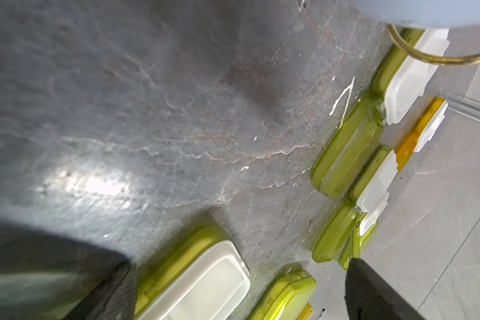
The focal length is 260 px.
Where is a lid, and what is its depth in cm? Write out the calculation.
Location: (377, 177)
Edge pixels: (357, 206), (393, 151)
Size in the image = √((393 − 357)² + (206 − 151)²) = 66 px
Real size ≈ 6.6 cm
Distance = focal length × real size / size in the image = 260 × 6.6 / 66 = 26.0 cm
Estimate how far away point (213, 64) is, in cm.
7.8
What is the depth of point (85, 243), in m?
0.08
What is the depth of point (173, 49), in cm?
6.7
